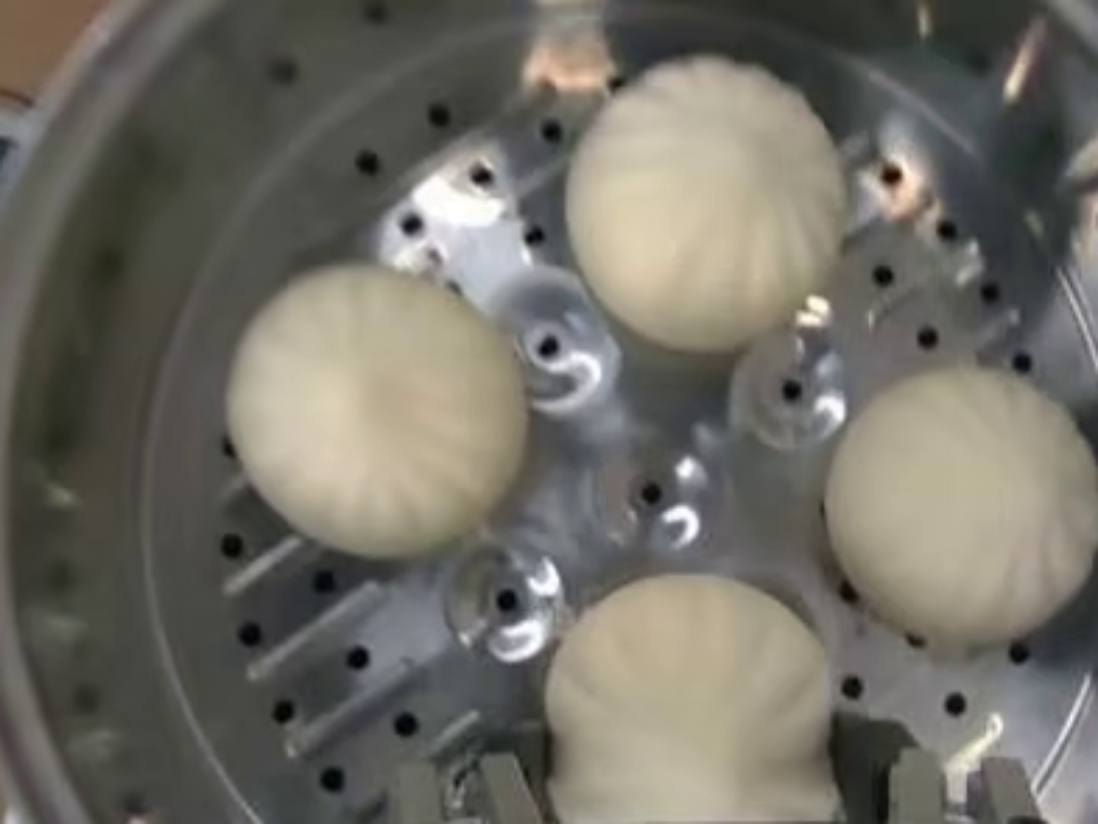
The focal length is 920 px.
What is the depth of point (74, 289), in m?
0.207
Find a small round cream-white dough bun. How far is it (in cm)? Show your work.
Pixel: (375, 398)
Edges: (240, 344), (510, 479)
Span in pixels = sqrt((510 - 240)**2 + (479 - 344)**2) = 302 px
True span ~ 7.4 cm
Depth = focal length * true span / span in pixels = 920 * 7.4 / 302 = 22.5 cm
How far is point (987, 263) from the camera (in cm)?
26.6
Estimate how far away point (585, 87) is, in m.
0.270
